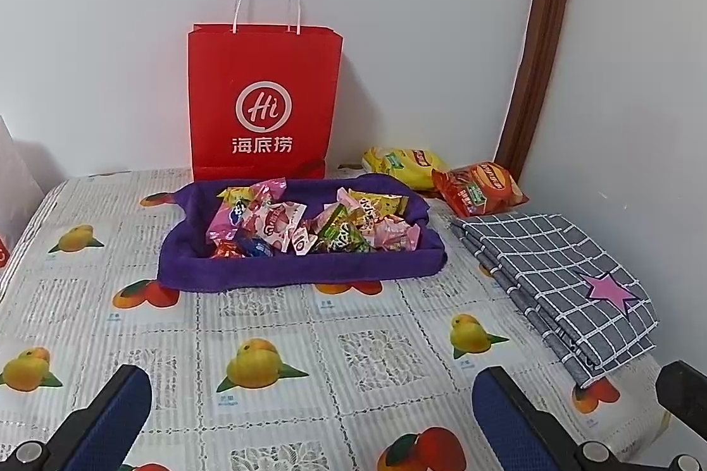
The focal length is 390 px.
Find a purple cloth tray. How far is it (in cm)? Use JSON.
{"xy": [186, 265], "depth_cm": 42.9}
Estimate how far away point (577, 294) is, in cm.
45.4
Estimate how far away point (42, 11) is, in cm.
44.1
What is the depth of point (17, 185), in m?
0.54
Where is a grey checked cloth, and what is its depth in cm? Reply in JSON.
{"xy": [594, 314], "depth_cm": 41.4}
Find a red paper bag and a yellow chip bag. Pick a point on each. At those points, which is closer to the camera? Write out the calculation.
Red paper bag: at (260, 83), depth ≈ 53.0 cm
Yellow chip bag: at (407, 165), depth ≈ 69.8 cm
Comparison: 53.0 < 69.8
Closer: red paper bag
